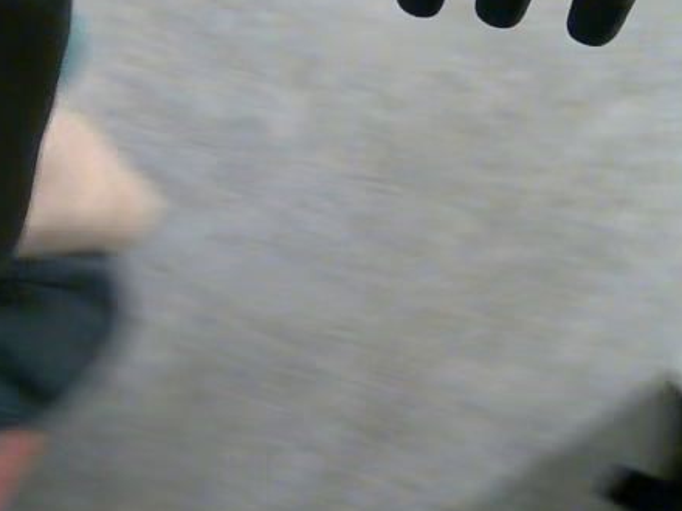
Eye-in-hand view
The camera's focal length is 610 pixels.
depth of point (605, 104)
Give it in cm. I'd estimate 76.6 centimetres.
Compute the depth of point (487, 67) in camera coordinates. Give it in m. 0.710 metres from the camera.
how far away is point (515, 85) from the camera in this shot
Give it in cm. Somewhere near 72.9 centimetres.
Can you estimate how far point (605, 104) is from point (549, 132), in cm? That's roughly 7.6 centimetres.
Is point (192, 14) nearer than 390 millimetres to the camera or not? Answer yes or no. no
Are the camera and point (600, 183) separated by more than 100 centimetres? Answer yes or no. no
